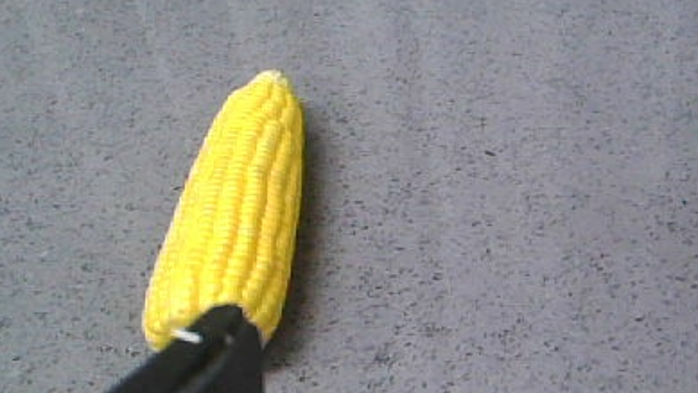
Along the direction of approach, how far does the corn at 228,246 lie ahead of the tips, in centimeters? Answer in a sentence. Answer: The forward distance from the fingertips along the tool axis to the corn at 228,246 is 20.0 centimeters.
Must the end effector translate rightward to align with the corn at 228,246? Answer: no
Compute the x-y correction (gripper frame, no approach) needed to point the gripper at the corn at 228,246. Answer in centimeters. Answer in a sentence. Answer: In the gripper frame, pointing the fingers straight at the corn at 228,246 calls for a shift of 10.0 centimeters left and 9.3 centimeters down.
